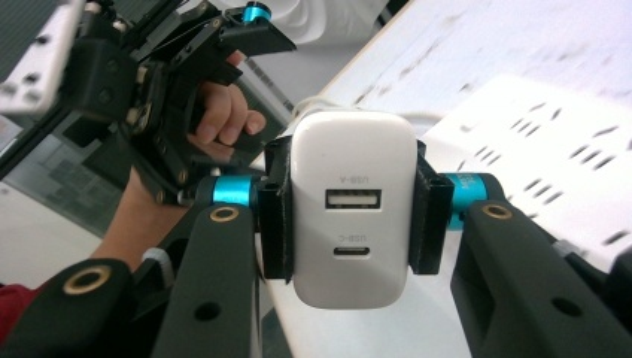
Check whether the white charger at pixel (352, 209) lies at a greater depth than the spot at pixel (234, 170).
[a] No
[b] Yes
[a] No

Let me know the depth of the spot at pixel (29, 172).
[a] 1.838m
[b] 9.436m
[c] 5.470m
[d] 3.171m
[a] 1.838m

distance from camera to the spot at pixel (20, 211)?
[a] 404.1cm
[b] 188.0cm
[b] 188.0cm

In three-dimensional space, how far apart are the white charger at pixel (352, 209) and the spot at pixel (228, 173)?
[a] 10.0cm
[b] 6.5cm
[a] 10.0cm

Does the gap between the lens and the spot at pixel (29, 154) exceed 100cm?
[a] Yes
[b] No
[a] Yes

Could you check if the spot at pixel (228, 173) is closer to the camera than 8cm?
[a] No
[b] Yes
[a] No

